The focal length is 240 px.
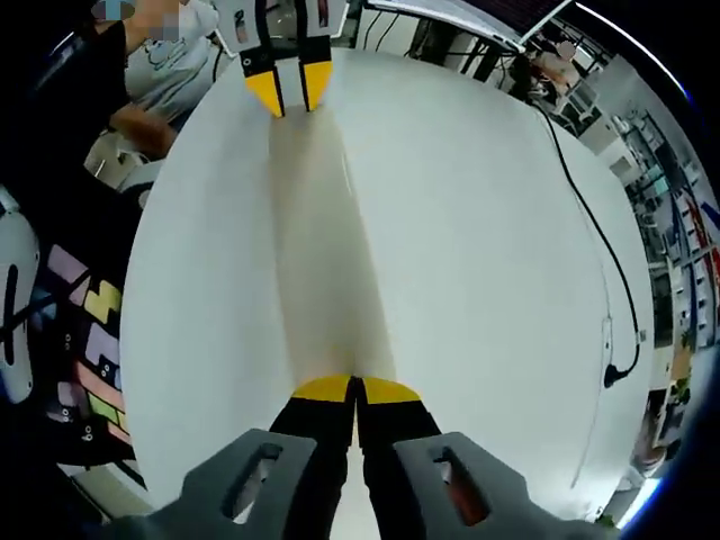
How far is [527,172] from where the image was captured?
0.771 feet

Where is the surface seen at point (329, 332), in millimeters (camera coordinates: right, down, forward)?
(-18, 41, 152)

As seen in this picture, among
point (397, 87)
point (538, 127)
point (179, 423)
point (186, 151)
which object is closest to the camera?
point (179, 423)

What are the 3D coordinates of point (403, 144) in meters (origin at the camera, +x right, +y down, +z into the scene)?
(0.046, -0.124, 0.210)

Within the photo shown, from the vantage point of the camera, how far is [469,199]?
0.661 feet

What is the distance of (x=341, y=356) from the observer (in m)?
0.15

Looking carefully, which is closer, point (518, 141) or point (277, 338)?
point (277, 338)

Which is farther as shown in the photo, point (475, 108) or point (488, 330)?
point (475, 108)

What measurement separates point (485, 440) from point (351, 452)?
116mm

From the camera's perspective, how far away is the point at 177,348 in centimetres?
13.4

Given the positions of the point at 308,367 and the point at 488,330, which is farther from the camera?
the point at 488,330

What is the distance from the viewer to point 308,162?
0.619 ft

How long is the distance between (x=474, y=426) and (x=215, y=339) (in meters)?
0.21

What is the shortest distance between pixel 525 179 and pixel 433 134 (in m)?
0.14

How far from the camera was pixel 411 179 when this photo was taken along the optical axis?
19.8cm

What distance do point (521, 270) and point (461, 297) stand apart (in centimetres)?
8.1

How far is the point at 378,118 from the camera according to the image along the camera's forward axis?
21.7cm

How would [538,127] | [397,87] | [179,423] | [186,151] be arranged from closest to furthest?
[179,423]
[186,151]
[397,87]
[538,127]

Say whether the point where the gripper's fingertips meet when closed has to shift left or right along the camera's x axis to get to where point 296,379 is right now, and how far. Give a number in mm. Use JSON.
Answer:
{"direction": "left", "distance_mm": 51}

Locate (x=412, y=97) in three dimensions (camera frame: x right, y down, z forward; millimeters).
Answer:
(71, -220, 240)

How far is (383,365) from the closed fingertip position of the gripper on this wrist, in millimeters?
26

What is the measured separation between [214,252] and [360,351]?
5.11 inches

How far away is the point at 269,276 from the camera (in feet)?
0.52

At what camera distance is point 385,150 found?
0.20 meters

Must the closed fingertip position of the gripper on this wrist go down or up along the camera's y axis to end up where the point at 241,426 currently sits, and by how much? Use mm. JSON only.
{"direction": "down", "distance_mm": 56}

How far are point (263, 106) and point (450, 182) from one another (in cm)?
21.8

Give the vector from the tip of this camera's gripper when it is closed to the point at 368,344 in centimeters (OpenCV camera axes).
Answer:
(-0.4, -0.5, 2.6)
